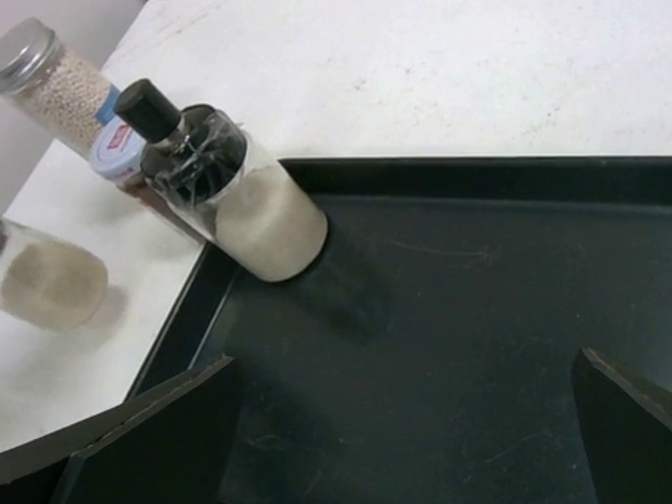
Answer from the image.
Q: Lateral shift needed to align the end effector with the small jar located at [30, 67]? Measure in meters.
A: Left: 0.26 meters.
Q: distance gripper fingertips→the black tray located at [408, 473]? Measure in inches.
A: 6 inches.
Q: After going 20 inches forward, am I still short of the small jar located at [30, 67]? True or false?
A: False.
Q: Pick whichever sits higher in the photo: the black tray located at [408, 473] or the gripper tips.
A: The gripper tips.
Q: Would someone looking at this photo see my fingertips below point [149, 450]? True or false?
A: False.
